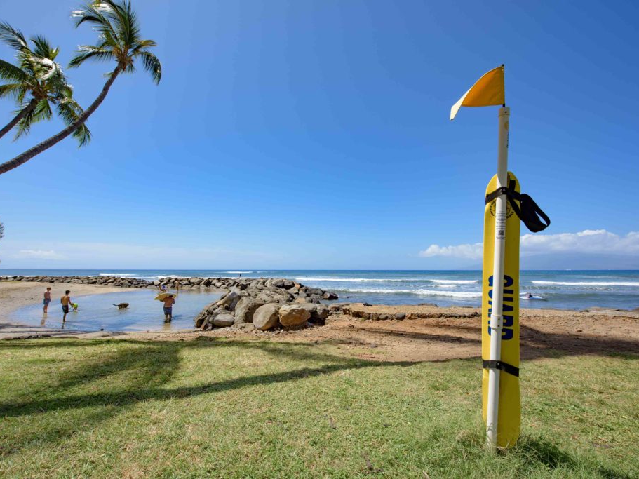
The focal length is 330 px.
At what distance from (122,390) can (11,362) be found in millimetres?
3041

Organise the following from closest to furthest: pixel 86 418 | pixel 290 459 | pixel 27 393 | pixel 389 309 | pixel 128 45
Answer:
1. pixel 290 459
2. pixel 86 418
3. pixel 27 393
4. pixel 128 45
5. pixel 389 309

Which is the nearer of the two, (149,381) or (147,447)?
(147,447)

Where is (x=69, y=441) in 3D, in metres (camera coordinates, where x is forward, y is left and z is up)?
(2.88, 2.30, -1.85)

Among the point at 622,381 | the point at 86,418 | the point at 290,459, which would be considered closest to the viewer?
the point at 290,459

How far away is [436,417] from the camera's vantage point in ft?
11.4

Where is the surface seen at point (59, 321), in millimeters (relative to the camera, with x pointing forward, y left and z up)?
(13621, 11310, -3573)

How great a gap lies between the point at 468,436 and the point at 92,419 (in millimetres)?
3743

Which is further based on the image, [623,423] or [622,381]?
[622,381]

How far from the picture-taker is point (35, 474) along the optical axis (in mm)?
2393

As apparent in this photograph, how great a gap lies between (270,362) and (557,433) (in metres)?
4.08

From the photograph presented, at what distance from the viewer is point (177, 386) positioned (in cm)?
444

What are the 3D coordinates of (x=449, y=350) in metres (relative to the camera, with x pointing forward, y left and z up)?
(7.14, -2.79, -2.39)

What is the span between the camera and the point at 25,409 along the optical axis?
11.5 feet

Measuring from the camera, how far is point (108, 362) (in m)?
5.62

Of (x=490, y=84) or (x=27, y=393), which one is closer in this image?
(x=490, y=84)

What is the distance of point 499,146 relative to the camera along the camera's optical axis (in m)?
2.74

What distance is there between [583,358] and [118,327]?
14.2 m

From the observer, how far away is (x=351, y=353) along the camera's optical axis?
6734 millimetres

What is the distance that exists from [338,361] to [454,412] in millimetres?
2573

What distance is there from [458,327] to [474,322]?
121 cm

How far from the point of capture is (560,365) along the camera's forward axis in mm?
5720

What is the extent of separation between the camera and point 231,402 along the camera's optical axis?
12.7 ft
